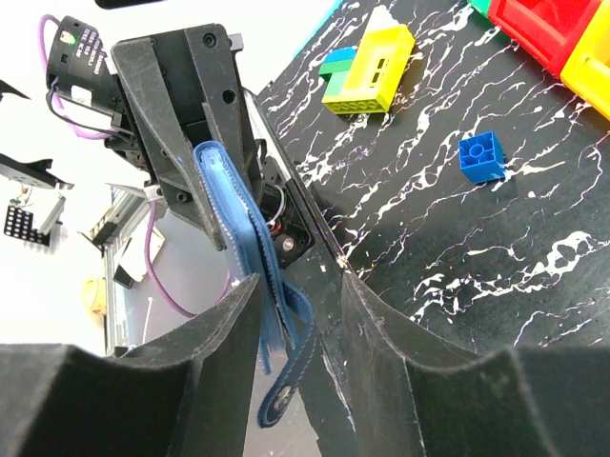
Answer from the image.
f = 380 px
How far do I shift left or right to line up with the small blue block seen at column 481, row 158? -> Right: 16.8 cm.
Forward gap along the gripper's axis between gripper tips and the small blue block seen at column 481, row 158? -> 20.1 cm.
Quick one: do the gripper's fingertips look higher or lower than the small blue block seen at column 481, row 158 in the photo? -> Lower.
